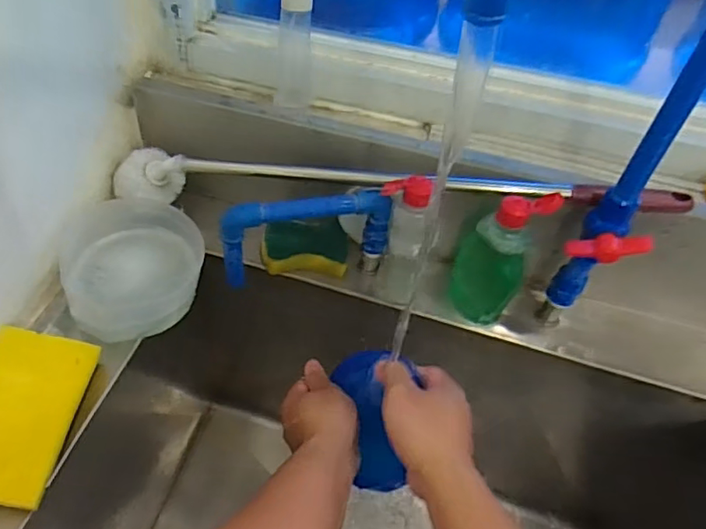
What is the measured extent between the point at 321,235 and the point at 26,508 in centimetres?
39.6

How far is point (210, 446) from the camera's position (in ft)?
3.352

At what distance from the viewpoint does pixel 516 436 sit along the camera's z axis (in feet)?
3.555

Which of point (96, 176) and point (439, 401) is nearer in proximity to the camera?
point (439, 401)

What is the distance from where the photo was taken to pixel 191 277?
1.907 feet

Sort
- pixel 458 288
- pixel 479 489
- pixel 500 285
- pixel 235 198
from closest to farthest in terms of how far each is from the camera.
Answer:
1. pixel 479 489
2. pixel 500 285
3. pixel 458 288
4. pixel 235 198

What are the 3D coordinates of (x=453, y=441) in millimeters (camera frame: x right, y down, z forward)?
(71, 128, 419)

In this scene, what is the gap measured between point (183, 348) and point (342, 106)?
37.0cm

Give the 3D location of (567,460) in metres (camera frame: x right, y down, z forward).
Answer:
(0.356, 0.330, 1.005)

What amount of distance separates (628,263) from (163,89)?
0.551 metres

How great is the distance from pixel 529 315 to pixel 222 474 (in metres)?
0.657

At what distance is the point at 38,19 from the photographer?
45.3cm

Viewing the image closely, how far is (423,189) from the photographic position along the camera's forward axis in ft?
1.772

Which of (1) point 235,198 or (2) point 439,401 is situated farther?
(1) point 235,198

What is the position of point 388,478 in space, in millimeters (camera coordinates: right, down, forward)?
(28, 183, 487)

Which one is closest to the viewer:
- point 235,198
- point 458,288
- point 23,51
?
point 23,51

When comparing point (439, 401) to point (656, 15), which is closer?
point (439, 401)

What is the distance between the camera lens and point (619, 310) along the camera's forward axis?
2.158 feet

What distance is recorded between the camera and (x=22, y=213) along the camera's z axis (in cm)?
48.9

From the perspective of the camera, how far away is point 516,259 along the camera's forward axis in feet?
1.880

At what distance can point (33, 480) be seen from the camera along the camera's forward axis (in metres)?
0.433

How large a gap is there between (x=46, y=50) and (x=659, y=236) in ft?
2.060

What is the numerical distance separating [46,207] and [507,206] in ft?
1.484
